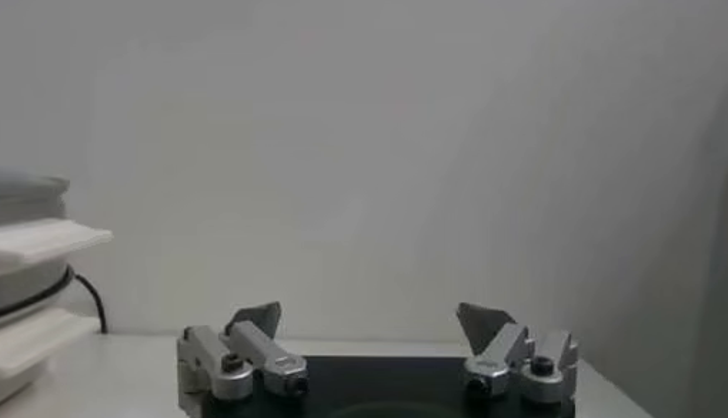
From where the picture was taken, the spot at pixel [501, 170] is about 62.3 centimeters away.
The spot at pixel [177, 39] lies at roughly 58.6 centimeters from the camera.
In the real scene, the spot at pixel [561, 0] and the spot at pixel [366, 231] are separated by 38.9 centimeters, point to point.
A straight line from the spot at pixel [317, 224] to the spot at pixel [177, 39] would be 29.9 centimeters long.
